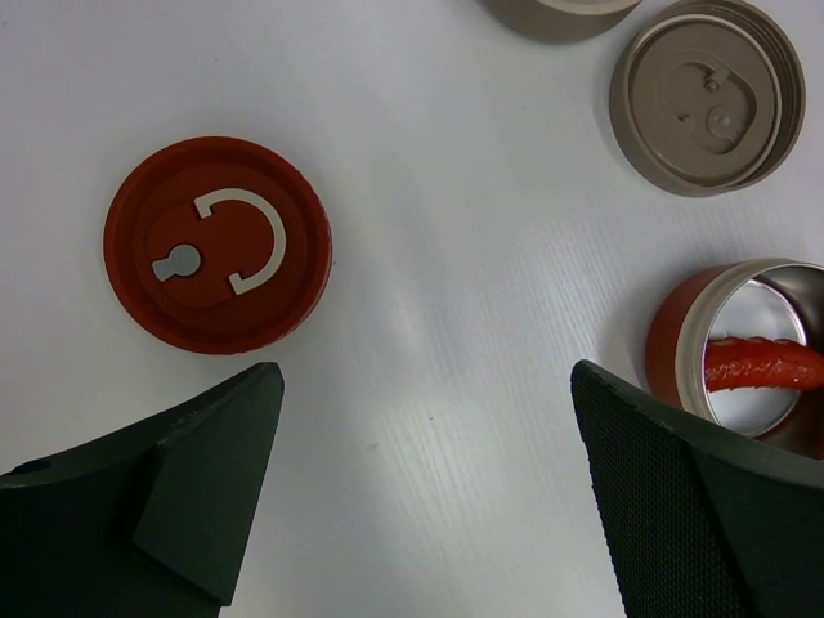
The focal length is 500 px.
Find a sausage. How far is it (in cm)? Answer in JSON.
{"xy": [737, 363], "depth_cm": 27.7}
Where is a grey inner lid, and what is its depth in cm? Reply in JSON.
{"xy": [704, 95], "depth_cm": 30.6}
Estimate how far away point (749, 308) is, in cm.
30.4
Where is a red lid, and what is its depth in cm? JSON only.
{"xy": [219, 237], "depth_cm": 26.1}
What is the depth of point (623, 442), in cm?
11.0
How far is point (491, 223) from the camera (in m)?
0.29
